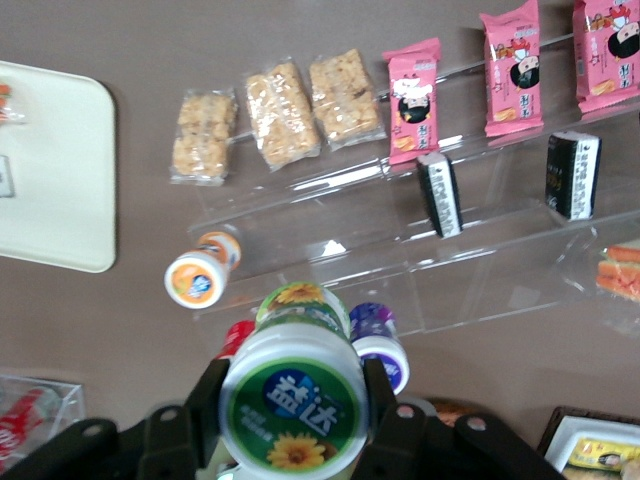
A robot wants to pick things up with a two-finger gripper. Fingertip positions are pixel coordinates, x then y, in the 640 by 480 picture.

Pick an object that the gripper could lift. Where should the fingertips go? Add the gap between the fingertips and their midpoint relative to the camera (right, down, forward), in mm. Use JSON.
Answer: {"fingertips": [[410, 199], [463, 186]], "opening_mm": 53, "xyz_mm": [113, -48, 387]}

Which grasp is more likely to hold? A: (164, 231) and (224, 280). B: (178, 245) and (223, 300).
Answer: B

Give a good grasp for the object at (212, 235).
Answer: [[175, 246], [233, 295]]

